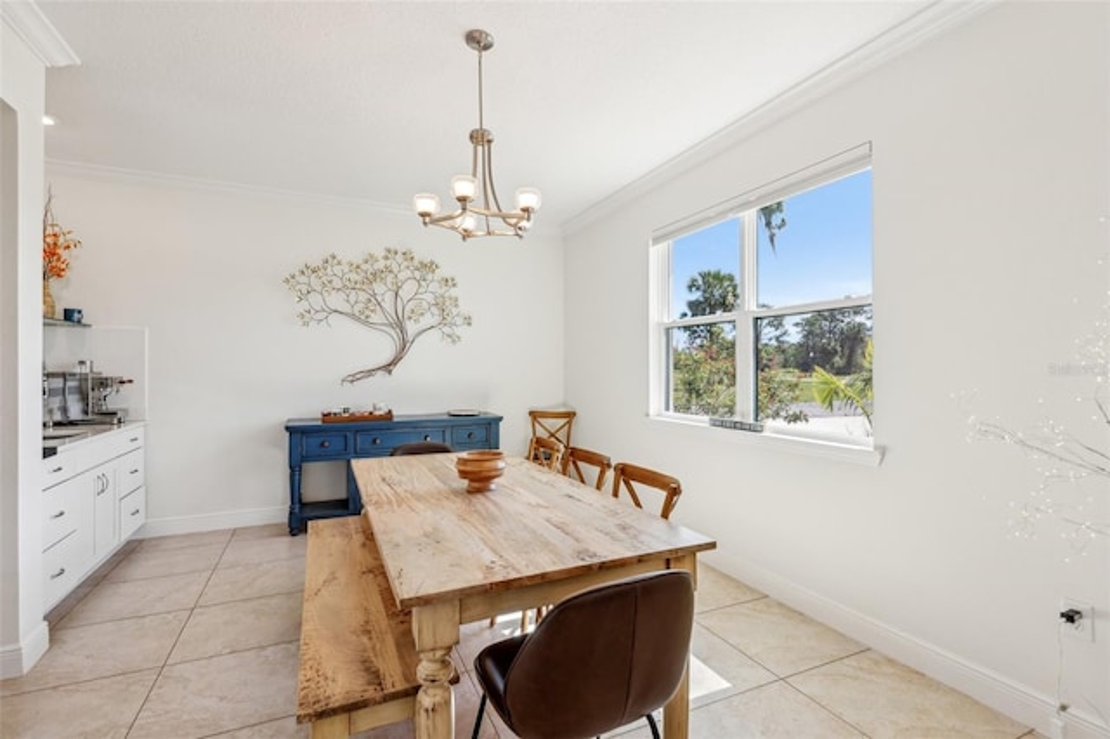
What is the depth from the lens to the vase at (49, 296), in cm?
329.9
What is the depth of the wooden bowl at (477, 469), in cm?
206.4
